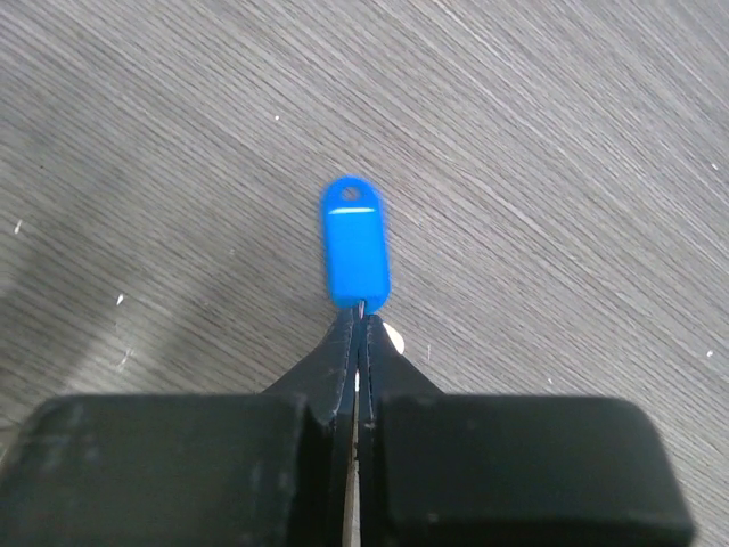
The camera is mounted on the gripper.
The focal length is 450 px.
The blue-tagged key near 353,207 is roughly 2.1 centimetres across.
A ruler laid along the blue-tagged key near 353,207 would read about 4.5 centimetres.
The image puts the blue-tagged key near 353,207 at a depth of 15.5 centimetres.
